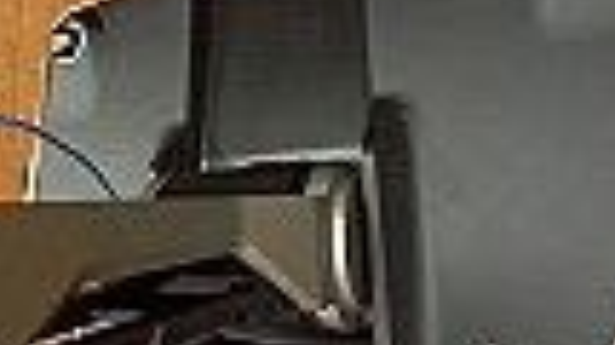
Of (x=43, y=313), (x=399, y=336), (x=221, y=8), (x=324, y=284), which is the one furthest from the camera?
(x=221, y=8)

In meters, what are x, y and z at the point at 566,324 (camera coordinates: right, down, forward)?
(0.166, 0.098, 0.369)

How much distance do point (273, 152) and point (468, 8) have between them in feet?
0.69

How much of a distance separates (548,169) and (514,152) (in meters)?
0.02

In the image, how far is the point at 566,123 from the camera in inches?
15.25

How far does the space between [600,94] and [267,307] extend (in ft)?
0.89

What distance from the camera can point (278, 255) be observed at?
0.30 metres

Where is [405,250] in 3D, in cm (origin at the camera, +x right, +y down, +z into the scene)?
(6.9, 5.6, 39.2)

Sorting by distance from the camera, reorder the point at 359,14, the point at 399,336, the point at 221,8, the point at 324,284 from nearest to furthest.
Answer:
1. the point at 324,284
2. the point at 399,336
3. the point at 359,14
4. the point at 221,8

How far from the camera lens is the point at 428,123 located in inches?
16.32

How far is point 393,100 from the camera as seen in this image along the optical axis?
1.397 feet

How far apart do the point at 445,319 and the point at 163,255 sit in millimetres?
239

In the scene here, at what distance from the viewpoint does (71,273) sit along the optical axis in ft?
0.55

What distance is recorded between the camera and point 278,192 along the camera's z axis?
37.1 centimetres

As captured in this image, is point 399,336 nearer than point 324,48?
Yes

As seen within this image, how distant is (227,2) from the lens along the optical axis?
56.2 centimetres

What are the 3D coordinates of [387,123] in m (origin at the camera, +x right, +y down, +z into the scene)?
(0.062, -0.039, 0.419)

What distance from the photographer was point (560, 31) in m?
0.40

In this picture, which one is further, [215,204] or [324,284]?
[324,284]

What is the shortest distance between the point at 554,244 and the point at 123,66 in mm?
443

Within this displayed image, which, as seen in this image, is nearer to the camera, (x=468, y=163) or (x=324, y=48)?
(x=468, y=163)

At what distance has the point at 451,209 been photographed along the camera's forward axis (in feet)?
1.31

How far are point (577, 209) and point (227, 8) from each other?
38.6cm
